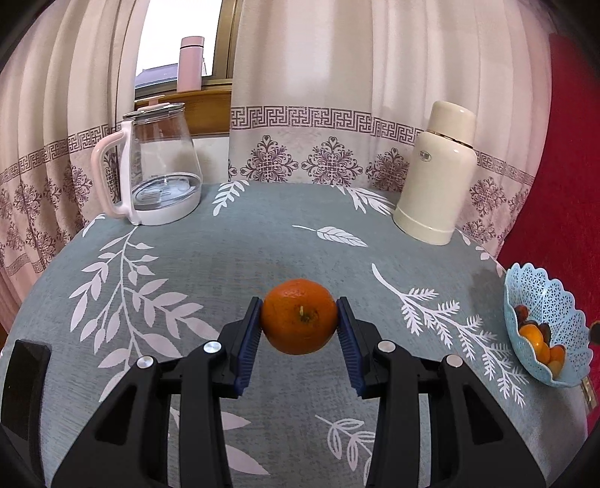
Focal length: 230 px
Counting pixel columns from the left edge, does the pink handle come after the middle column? No.
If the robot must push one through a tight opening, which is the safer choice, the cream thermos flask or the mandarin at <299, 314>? The mandarin.
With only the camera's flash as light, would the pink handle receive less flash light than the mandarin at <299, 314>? Yes.
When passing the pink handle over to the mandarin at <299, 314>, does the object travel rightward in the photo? Yes.
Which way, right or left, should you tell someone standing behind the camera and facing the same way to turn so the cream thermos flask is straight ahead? Right.
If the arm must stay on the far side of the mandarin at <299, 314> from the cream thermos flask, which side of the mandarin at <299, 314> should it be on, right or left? Left.
